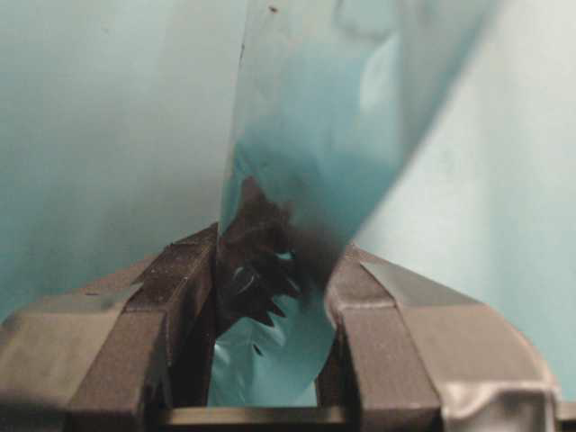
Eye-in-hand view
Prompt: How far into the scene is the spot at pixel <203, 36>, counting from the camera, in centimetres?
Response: 19.7 centimetres

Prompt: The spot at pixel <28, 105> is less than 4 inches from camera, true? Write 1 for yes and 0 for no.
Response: 0

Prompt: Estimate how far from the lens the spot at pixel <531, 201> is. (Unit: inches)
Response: 7.4 inches

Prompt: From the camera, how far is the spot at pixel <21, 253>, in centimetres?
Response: 16.4 centimetres

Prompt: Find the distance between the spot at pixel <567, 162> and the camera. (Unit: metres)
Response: 0.198 metres

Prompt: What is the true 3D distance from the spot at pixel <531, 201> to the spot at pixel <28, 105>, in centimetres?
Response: 16.5 centimetres

